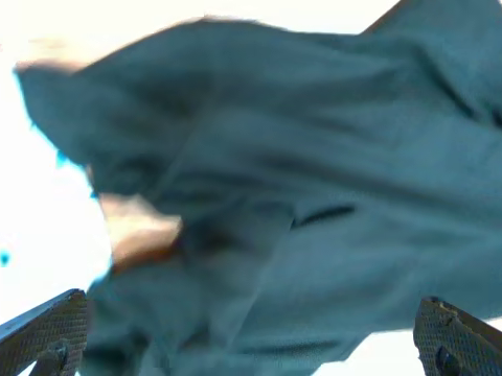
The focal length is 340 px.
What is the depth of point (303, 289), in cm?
32.4
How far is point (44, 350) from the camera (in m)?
0.077
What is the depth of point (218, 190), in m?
0.299
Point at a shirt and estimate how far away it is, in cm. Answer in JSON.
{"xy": [339, 188], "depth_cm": 30.1}
